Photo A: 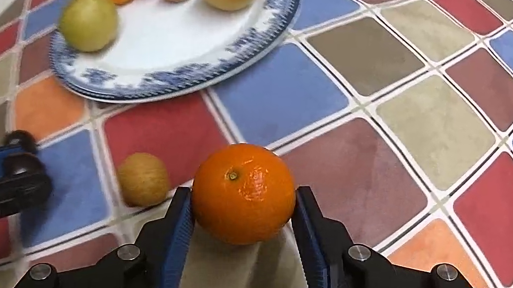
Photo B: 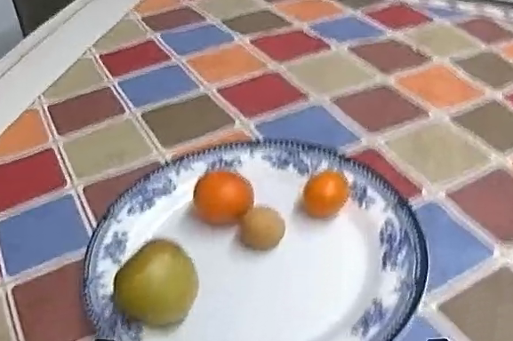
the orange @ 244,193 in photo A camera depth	0.099 metres
